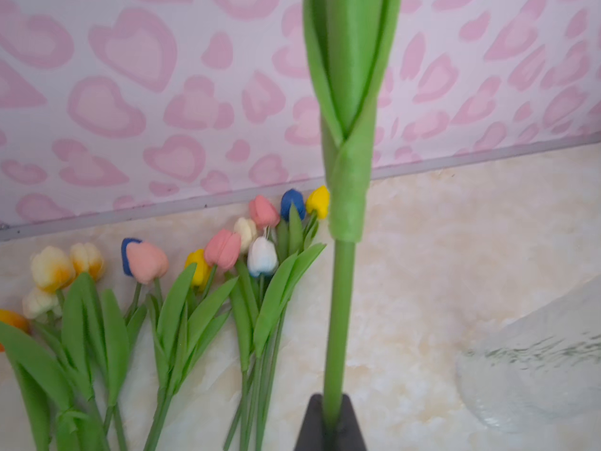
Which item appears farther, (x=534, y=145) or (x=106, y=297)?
(x=534, y=145)

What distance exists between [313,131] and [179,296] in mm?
256

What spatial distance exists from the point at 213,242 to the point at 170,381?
0.430 ft

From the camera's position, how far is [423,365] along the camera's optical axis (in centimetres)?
33.7

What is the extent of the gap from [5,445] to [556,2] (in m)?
0.73

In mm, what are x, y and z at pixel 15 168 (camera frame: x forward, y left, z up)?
(400, 326, 61)

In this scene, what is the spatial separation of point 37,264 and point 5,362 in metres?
0.10

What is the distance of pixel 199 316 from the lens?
334 millimetres

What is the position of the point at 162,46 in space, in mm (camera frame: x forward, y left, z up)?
(329, 134, 164)

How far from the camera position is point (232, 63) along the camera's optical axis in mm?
352

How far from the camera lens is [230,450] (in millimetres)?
302

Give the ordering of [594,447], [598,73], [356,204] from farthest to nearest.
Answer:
1. [598,73]
2. [594,447]
3. [356,204]

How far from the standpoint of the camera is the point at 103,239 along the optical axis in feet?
1.41

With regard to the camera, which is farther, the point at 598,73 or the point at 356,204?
the point at 598,73

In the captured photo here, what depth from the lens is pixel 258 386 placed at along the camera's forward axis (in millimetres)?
321

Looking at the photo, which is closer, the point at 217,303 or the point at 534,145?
the point at 217,303

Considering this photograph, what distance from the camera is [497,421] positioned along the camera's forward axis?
288 millimetres

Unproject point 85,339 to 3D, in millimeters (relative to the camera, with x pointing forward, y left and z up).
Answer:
(336, 212, -106)

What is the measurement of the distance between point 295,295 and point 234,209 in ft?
0.49

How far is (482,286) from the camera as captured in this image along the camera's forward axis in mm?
386

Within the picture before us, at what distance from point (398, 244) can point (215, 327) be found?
24.6 centimetres

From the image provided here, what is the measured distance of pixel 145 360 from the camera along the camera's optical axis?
34.7 cm

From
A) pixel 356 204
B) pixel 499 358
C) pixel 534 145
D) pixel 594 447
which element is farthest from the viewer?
pixel 534 145
